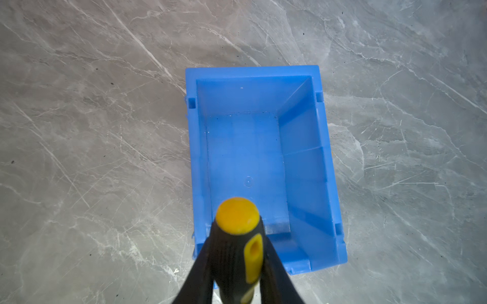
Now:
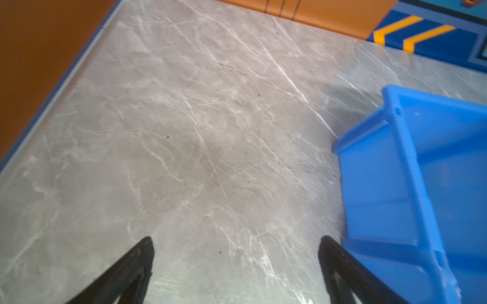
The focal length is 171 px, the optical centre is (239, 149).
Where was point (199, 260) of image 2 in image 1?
[72, 265]
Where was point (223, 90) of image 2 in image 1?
[67, 88]
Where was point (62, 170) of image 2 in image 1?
out of view
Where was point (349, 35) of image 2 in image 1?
out of view
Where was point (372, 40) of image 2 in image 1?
out of view
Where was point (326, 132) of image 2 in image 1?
hidden
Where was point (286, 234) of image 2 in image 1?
[152, 224]
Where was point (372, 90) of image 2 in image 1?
[252, 41]
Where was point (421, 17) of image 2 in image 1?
out of view
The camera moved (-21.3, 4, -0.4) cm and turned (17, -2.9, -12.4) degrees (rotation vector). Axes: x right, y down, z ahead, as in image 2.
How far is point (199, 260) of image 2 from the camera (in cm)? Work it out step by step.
Same point in image 1: (72, 265)
Lens distortion: small, but non-square pixels can throw off triangulation
Depth ≈ 21.1 cm
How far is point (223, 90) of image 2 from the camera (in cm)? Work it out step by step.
Same point in image 1: (67, 88)
Lens distortion: small
With the camera's turn undone = (67, 88) rotated by (-17, 2.9, 12.4) degrees = (106, 113)
Disparity in x = 106 − 223 = -117 px
Pixels from centre = 106 − 239 = -133 px
Depth = (focal length × move right − pixels from centre × move ahead) ÷ disparity = (171 × (-21.3) − (-133) × (-0.4)) ÷ (-117) = (-3642.3 − 53.2) ÷ (-117) = -3695.5 ÷ (-117) = 31.6 cm
